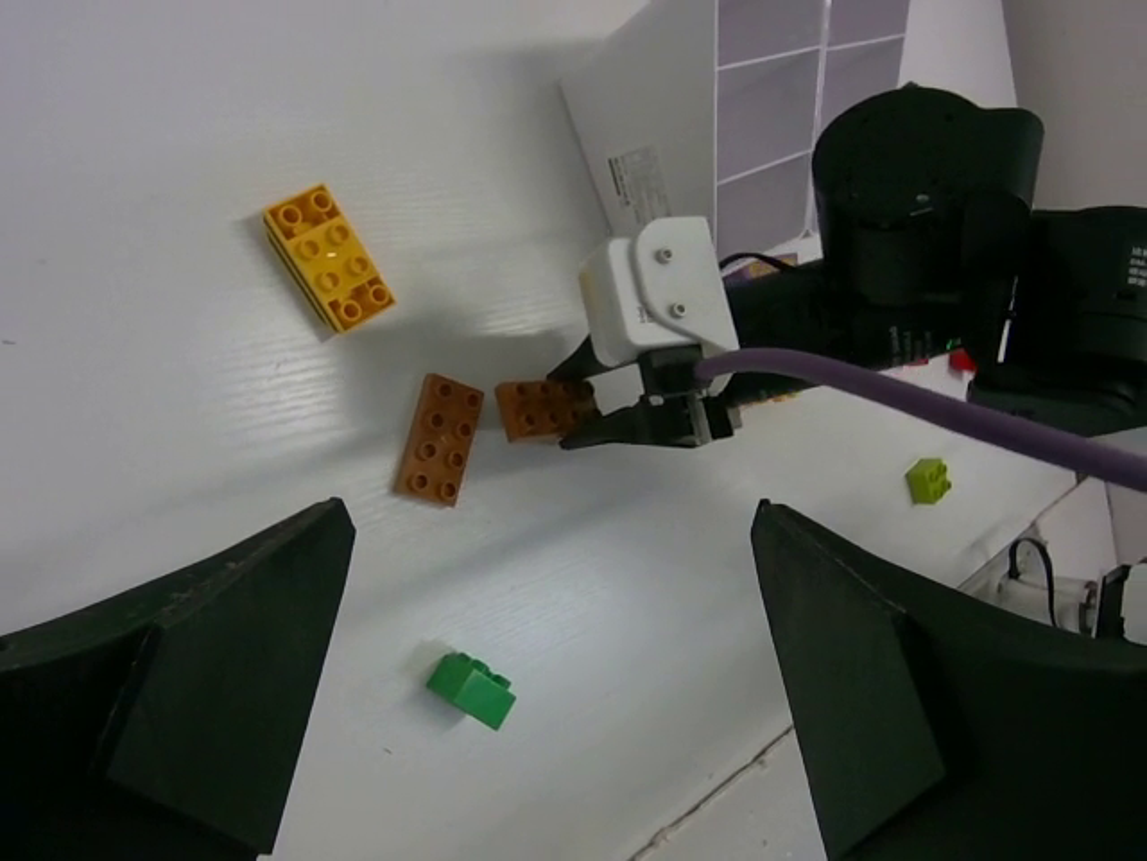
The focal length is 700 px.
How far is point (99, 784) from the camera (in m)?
0.073
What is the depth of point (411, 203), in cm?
36.5
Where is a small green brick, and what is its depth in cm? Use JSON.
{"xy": [463, 680], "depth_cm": 34.0}
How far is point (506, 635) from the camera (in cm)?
38.5
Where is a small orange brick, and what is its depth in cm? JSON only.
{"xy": [443, 426], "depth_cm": 35.8}
